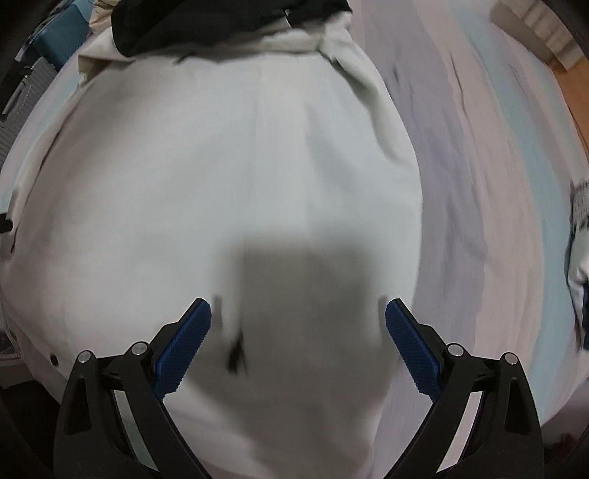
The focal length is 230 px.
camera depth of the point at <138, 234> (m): 0.14
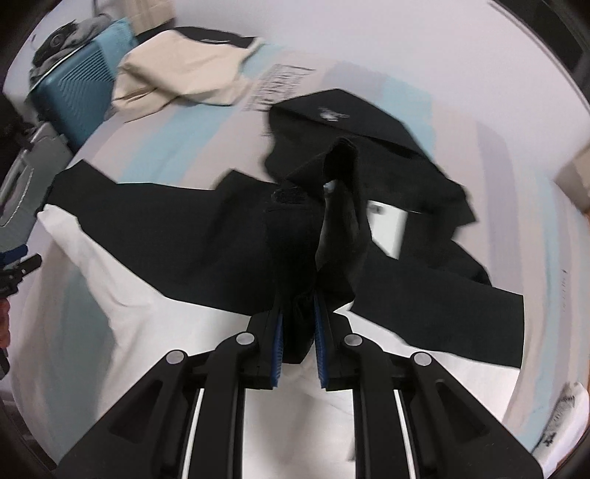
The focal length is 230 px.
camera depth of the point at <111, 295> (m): 0.22
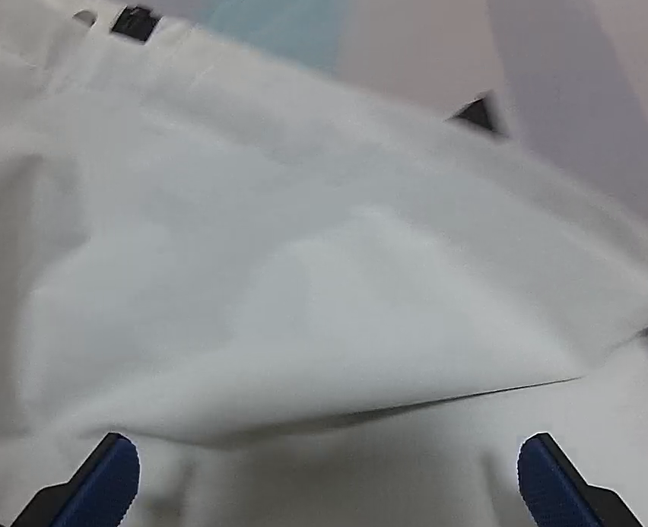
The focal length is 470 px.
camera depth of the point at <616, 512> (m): 0.07
